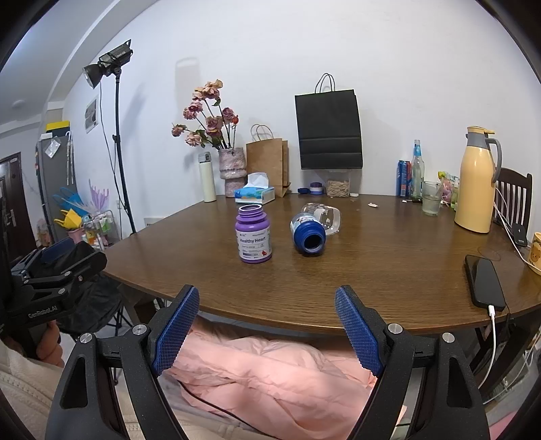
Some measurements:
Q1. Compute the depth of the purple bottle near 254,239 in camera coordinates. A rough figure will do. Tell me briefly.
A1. Estimated at 36 centimetres.

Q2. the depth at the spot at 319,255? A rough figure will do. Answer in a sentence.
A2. It's 39 centimetres away.

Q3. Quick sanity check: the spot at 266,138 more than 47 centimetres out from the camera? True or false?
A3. True.

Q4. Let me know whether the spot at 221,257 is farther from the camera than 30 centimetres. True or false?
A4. True.

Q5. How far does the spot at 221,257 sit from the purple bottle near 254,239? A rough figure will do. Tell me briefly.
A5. Approximately 10 centimetres.

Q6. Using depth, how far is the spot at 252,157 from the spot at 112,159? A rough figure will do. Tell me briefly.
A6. About 139 centimetres apart.

